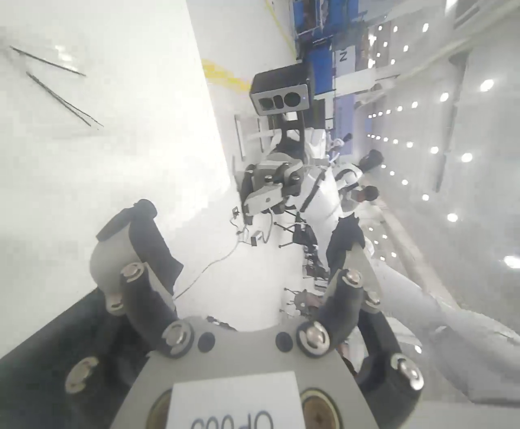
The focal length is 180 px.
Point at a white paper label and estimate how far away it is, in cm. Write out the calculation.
Location: (236, 400)
Endpoints: (170, 400), (300, 400)
Apparent span = 300 - 170 = 130 px
Physical span ≈ 3.3 cm
Distance = focal length · physical span / apparent span = 180 · 3.3 / 130 = 4.6 cm
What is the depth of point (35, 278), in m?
0.21
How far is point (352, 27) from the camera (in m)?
4.15
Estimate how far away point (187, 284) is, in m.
1.37
